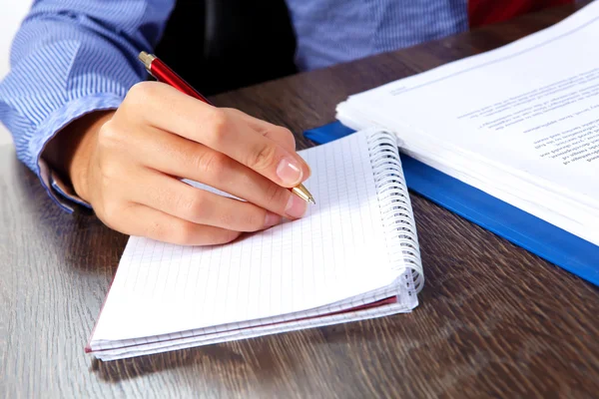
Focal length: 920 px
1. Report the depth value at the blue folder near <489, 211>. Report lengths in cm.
~47.5 centimeters
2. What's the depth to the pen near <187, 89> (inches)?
~20.0 inches
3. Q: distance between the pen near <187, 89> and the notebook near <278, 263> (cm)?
~11.9 centimeters
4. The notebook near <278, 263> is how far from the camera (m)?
~0.455 meters
